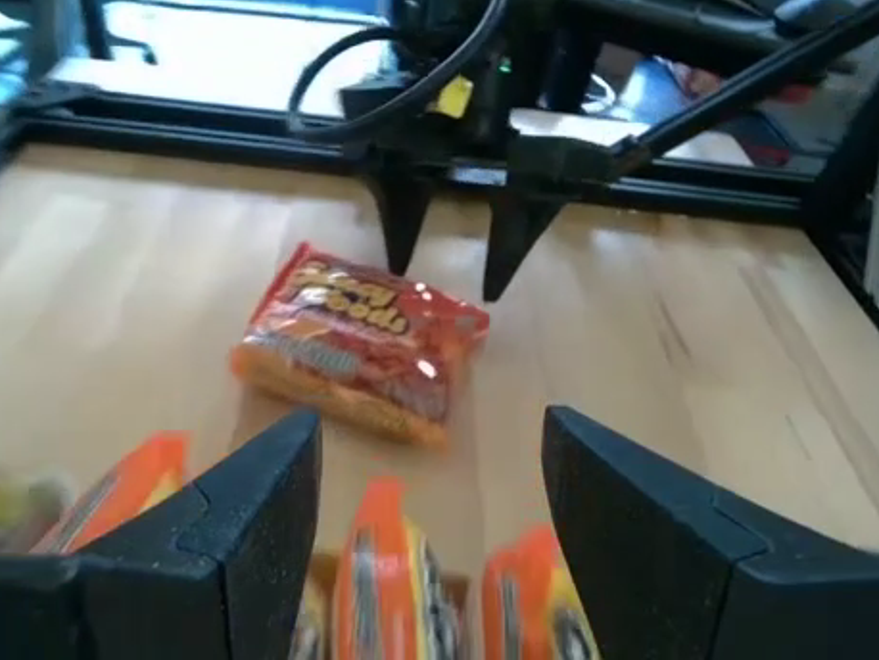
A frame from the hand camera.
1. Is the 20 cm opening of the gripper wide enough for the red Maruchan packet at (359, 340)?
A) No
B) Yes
B) Yes
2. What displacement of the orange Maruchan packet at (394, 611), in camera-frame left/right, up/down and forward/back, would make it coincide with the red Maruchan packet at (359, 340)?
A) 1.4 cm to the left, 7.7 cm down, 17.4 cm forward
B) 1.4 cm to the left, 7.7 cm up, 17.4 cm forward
B) 1.4 cm to the left, 7.7 cm up, 17.4 cm forward
